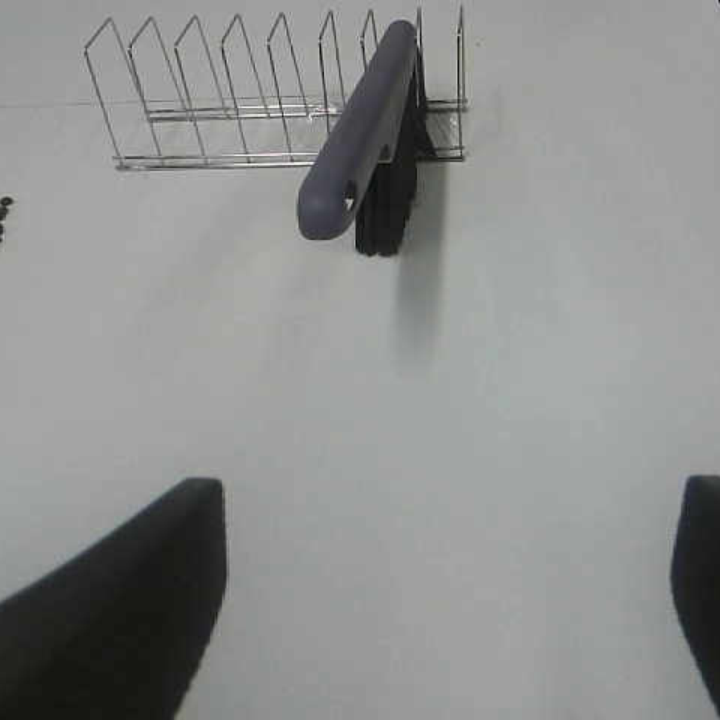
Question: If you want to line up with the brush handle, is it a left or a right move?
A. right B. left
Answer: B

